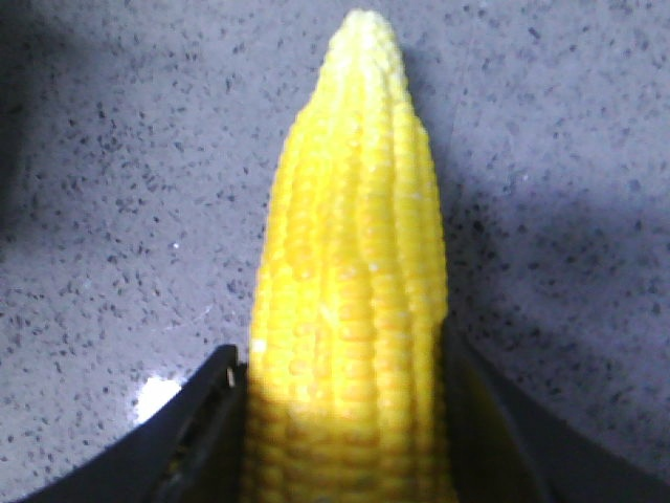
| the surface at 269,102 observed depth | 17 cm |
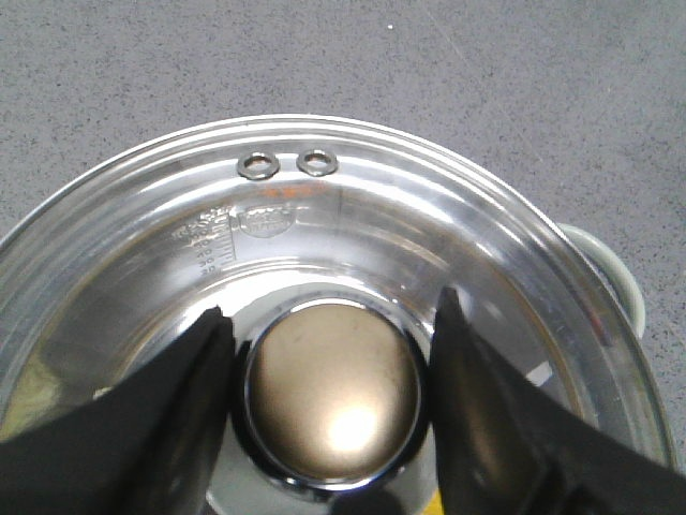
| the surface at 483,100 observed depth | 45 cm |
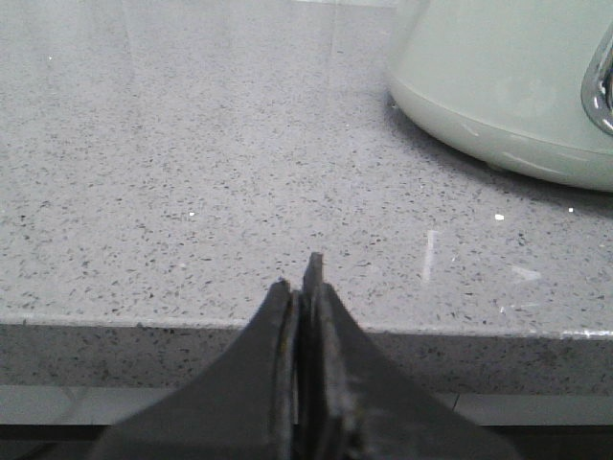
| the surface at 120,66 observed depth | 41 cm |
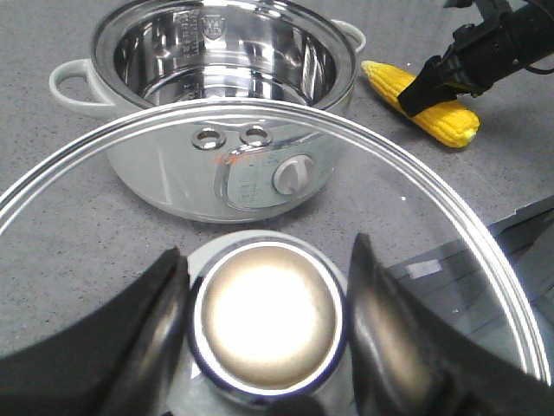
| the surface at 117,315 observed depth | 8 cm |
